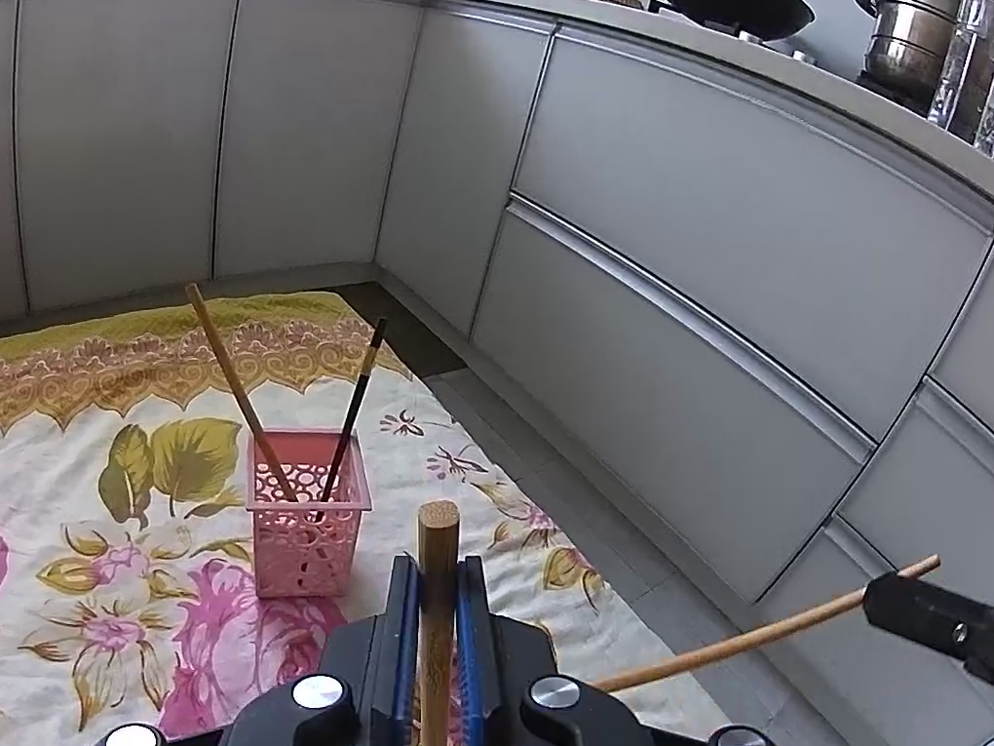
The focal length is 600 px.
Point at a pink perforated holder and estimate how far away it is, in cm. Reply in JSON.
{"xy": [303, 546], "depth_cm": 37.7}
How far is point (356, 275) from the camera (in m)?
1.420
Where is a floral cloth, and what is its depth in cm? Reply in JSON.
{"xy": [43, 559], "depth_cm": 37.2}
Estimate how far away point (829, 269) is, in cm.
59.5
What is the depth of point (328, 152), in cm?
115.3
